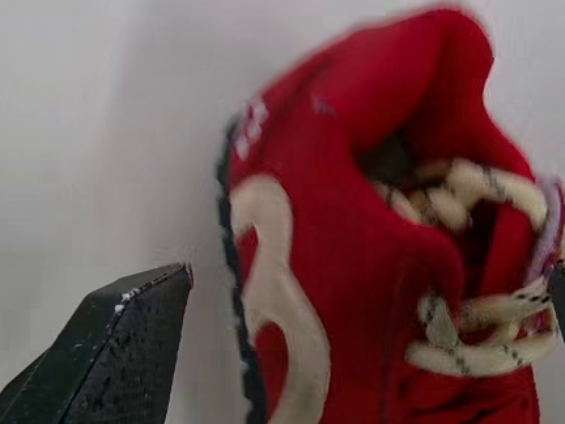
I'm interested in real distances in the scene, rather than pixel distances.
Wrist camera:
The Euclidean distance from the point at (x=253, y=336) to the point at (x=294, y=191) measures 3 centimetres.
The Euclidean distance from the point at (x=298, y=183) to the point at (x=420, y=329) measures 4 centimetres.
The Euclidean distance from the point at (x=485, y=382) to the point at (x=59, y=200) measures 10 centimetres.
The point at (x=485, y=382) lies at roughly 11 centimetres from the camera.
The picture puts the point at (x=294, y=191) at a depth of 11 centimetres.
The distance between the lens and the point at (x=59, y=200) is 12 centimetres.
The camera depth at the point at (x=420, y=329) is 10 centimetres.
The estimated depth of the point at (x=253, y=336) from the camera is 11 centimetres.
